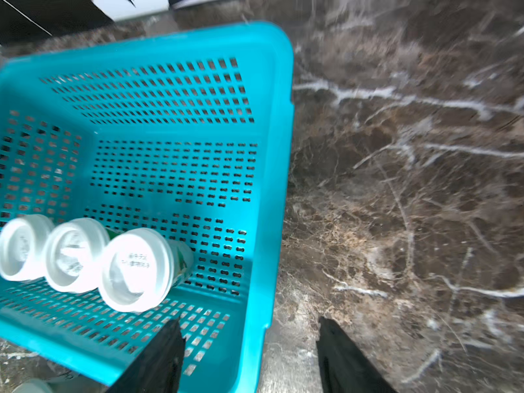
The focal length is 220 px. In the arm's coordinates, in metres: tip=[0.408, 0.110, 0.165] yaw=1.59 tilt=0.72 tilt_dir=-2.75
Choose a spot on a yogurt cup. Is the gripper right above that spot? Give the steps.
Yogurt cup: pixel (146, 264)
Where the gripper would land: (270, 304)
Error right in the image ≈ -0.123 m
Error up in the image ≈ 0.018 m
Image right, in the arm's axes = (cos(yaw), sin(yaw)) = (cos(1.59), sin(1.59)) = (-0.019, 1.000)
Image up, in the arm's axes = (-sin(yaw), cos(yaw)) = (-1.000, -0.019)
Move = error right × image right + error up × image up = -0.123 × (-0.019, 1.000) + 0.018 × (-1.000, -0.019) = (-0.016, -0.123) m
New position = tip + move = (0.408, 0.110) + (-0.016, -0.123) = (0.392, -0.013) m
Length of the move = √((-0.016)² + (-0.123)²) = 0.124 m
Lined up (within 0.02 m)? 0.124 ≥ 0.02, so no
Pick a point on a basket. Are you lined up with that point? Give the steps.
Basket: pixel (140, 133)
Where the gripper would land: (270, 304)
Error right in the image ≈ -0.207 m
Error up in the image ≈ 0.184 m
Image right, in the arm's axes = (cos(yaw), sin(yaw)) = (cos(1.59), sin(1.59)) = (-0.019, 1.000)
Image up, in the arm's axes = (-sin(yaw), cos(yaw)) = (-1.000, -0.019)
Move = error right × image right + error up × image up = -0.207 × (-0.019, 1.000) + 0.184 × (-1.000, -0.019) = (-0.180, -0.210) m
New position = tip + move = (0.408, 0.110) + (-0.180, -0.210) = (0.228, -0.100) m
Length of the move = √((-0.180)² + (-0.210)²) = 0.277 m
Lined up (within 0.02 m)? 0.277 ≥ 0.02, so no
